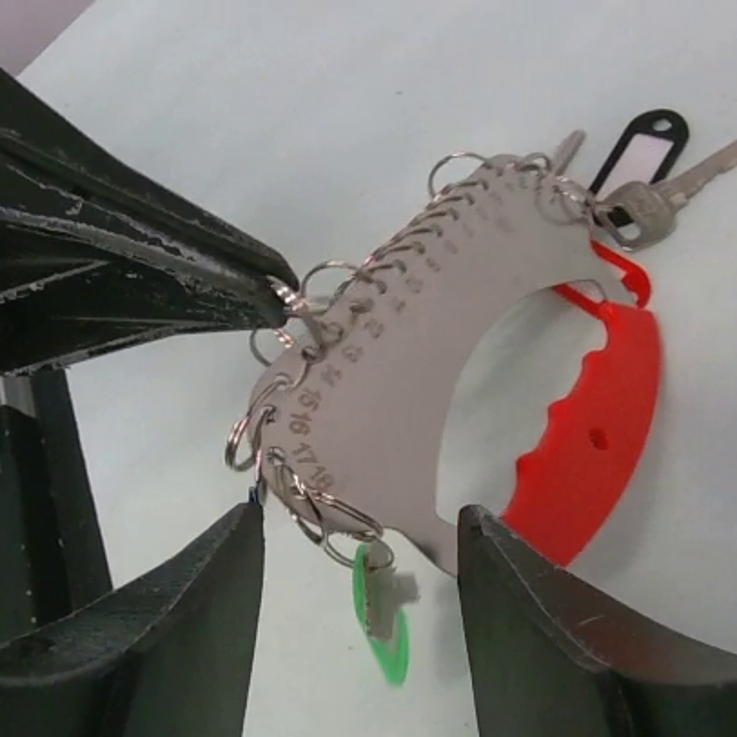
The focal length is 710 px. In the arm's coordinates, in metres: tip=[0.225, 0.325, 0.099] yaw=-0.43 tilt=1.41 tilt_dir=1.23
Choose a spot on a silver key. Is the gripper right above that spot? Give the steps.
Silver key: at (652, 204)
Where the gripper would land: (365, 525)
Error right in the picture ≈ 0.074 m
Error up in the picture ≈ 0.127 m
Picture right, in the arm's axes = (cos(yaw), sin(yaw)) = (cos(-0.43), sin(-0.43)) = (0.909, -0.417)
Picture up, in the arm's axes = (-sin(yaw), cos(yaw)) = (0.417, 0.909)
Move = error right × picture right + error up × picture up = 0.074 × (0.909, -0.417) + 0.127 × (0.417, 0.909) = (0.120, 0.085) m
Goal = tip + move = (0.225, 0.325) + (0.120, 0.085) = (0.345, 0.410) m
Length of the move = √(0.120² + 0.085²) = 0.147 m
Lined up (within 0.02 m)? 0.147 ≥ 0.02, so no
